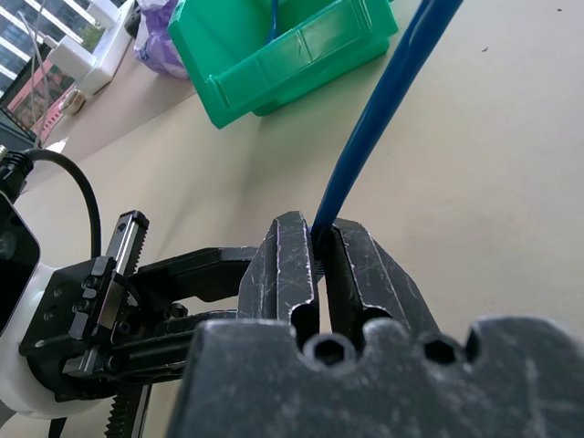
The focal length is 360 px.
Point (x=290, y=265) is how far from the camera? I need it in cm. Answer in JSON.
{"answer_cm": 7.4}
how far away is point (x=226, y=233) from the camera in this shot
I need it in cm. Answer in JSON.
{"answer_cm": 21.5}
Pick the farther one: point (x=216, y=287) or point (x=514, y=242). Answer in JSON.
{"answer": "point (x=216, y=287)"}
How much farther into the scene does point (x=69, y=359) lie than point (x=223, y=396)? I need it in cm. Answer in JSON.
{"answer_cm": 9.1}
Find the depth of point (x=143, y=104). I need it in cm. Answer in JSON.
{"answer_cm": 41.0}
Find the distance between point (x=69, y=359) and point (x=223, y=396). I need it in cm. Answer in JSON.
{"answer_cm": 12.2}
